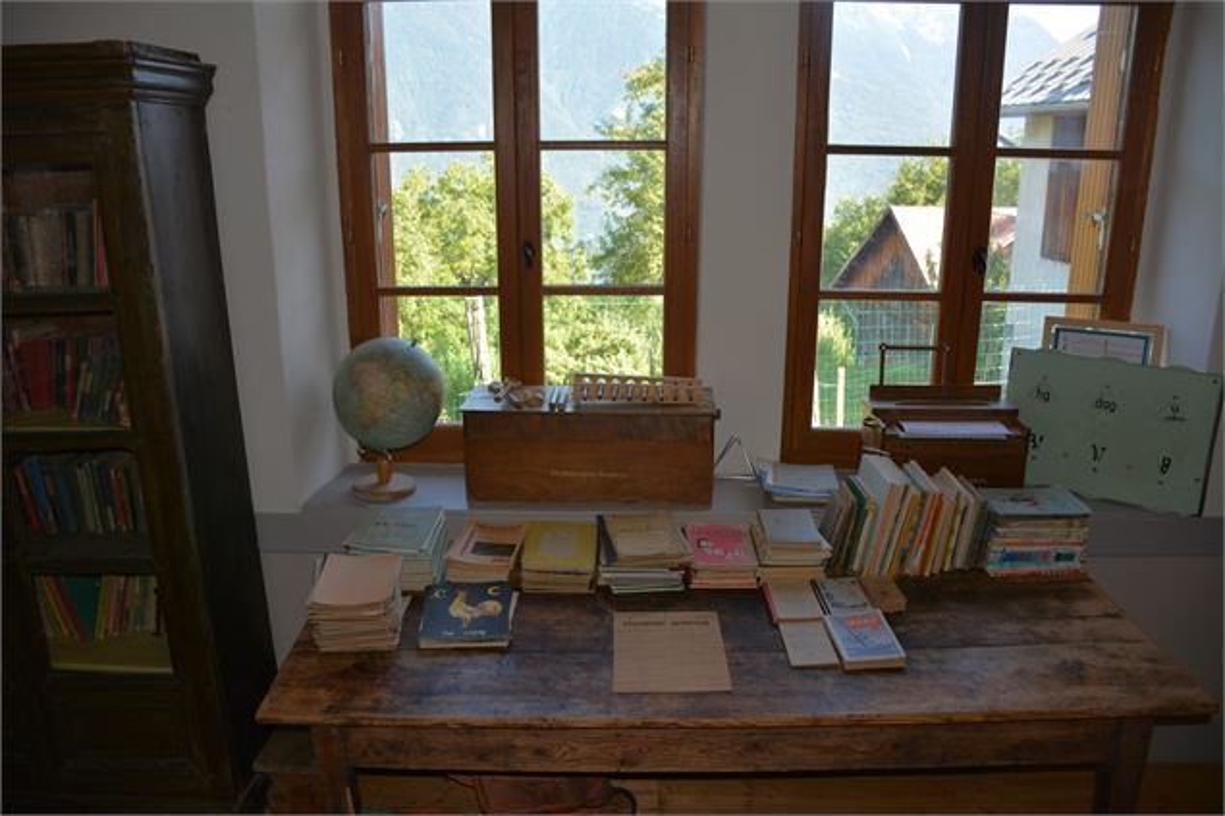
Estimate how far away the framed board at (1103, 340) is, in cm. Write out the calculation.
Opposite edges: (1043, 335), (1165, 346)
Actual size ~ 35.6 cm
Size in the image = sqrt((1165 - 1043)**2 + (346 - 335)**2) = 122 px
Focal length ~ 850 px
Distance from the camera = focal length * actual size / size in the image = 850 * 35.6 / 122 = 248.0 cm
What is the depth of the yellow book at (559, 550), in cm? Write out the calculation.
Opposite edges: (523, 547), (596, 547)
Actual size ~ 18.8 cm
Size in the image = 596 - 523 = 73 px
Distance from the camera = focal length * actual size / size in the image = 850 * 18.8 / 73 = 218.9 cm
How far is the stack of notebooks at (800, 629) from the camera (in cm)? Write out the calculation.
Opposite edges: (785, 580), (815, 667)
Actual size ~ 20.9 cm
Size in the image = sqrt((815 - 785)**2 + (667 - 580)**2) = 92 px
Distance from the camera = focal length * actual size / size in the image = 850 * 20.9 / 92 = 193.1 cm
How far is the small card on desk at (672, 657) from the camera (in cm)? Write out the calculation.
Opposite edges: (612, 652), (726, 652)
Actual size ~ 24.5 cm
Size in the image = 726 - 612 = 114 px
Distance from the camera = focal length * actual size / size in the image = 850 * 24.5 / 114 = 182.7 cm
